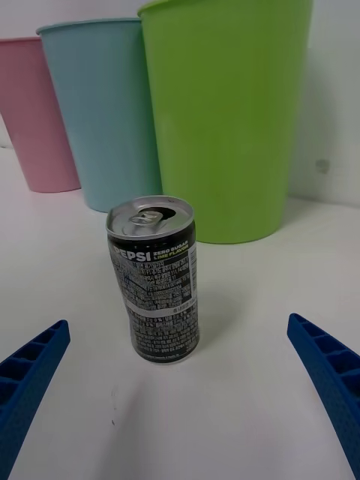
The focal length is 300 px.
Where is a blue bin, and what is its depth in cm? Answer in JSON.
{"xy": [101, 84], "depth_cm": 32.3}
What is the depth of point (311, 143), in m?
0.377
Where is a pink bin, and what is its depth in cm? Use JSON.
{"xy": [29, 107], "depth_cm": 42.6}
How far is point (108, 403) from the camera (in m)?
0.181
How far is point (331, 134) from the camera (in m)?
0.359
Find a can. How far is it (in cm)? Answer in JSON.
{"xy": [153, 253], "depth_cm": 15.5}
